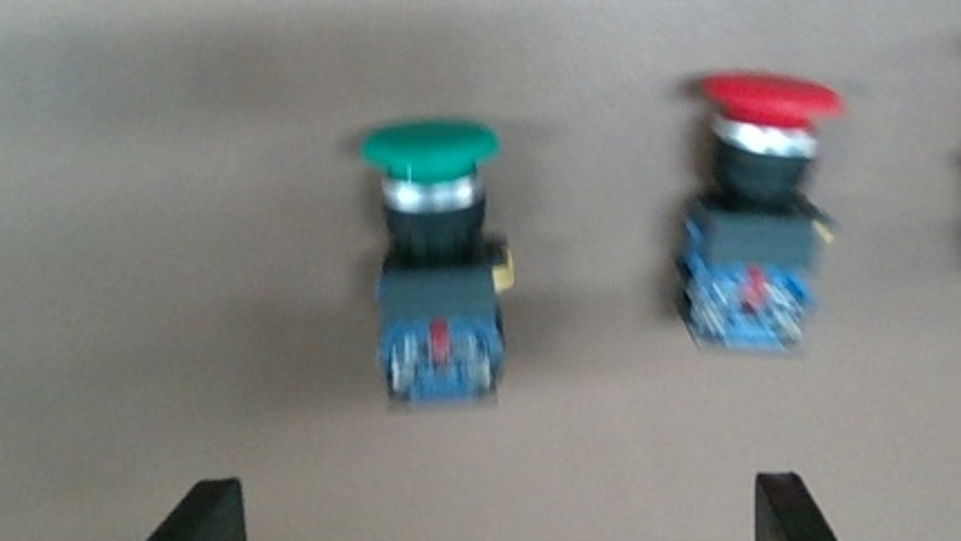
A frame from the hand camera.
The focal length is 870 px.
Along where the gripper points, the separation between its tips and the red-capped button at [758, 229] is 8.5 centimeters.
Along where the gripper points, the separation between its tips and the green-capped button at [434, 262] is 8.7 centimeters.
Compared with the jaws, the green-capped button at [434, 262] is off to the left.
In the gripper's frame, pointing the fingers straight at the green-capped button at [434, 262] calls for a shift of 2.3 centimeters to the left and 2.5 centimeters up.
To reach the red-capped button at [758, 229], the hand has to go right.
